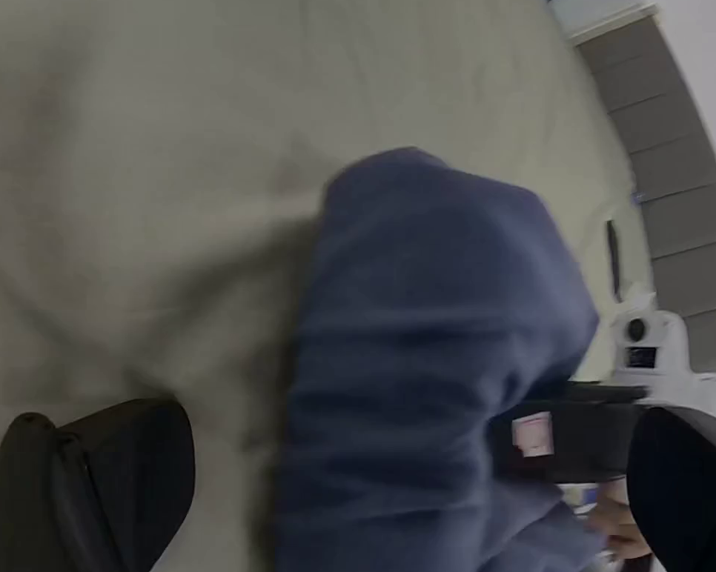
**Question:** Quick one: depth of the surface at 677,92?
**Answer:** 879 millimetres.

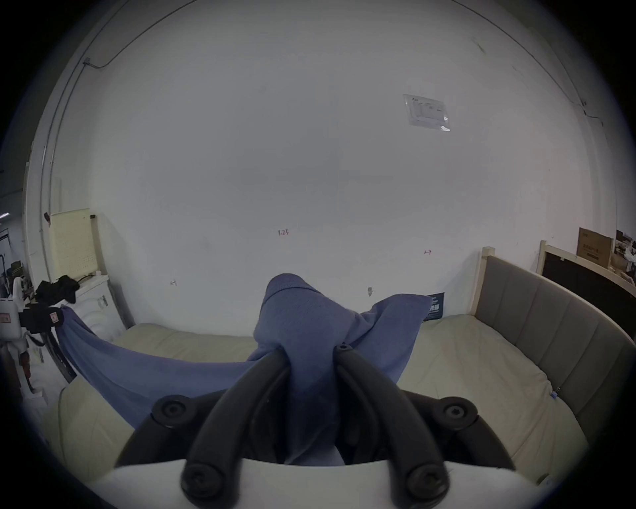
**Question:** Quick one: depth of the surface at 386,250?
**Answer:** 742 millimetres.

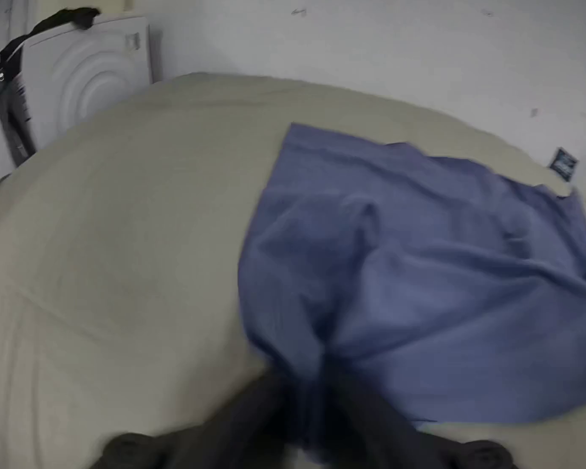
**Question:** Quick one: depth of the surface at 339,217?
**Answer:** 192 millimetres.

